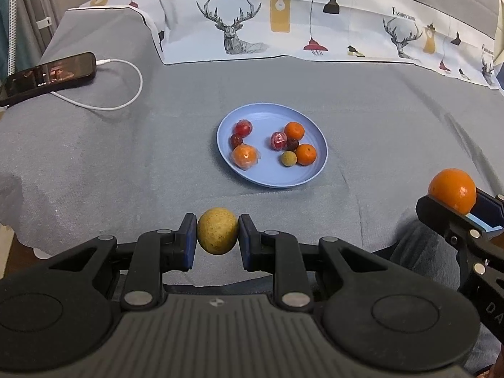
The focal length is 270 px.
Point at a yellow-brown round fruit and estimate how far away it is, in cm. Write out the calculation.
Location: (217, 230)
Opposite edges: (217, 207), (217, 255)
Apparent size = 255 - 207 = 48 px
Real size ≈ 2.4 cm
Distance = focal length × real size / apparent size = 270 × 2.4 / 48 = 13.5 cm
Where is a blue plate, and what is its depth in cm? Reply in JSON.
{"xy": [313, 175], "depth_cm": 41.6}
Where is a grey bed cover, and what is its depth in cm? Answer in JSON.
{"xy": [82, 149], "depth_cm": 30.0}
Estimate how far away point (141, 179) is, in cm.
38.8
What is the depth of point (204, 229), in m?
0.127
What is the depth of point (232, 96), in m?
0.574
